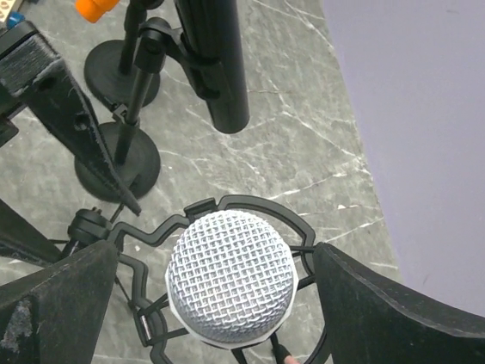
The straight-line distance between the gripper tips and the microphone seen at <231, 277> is 2.7 centimeters.
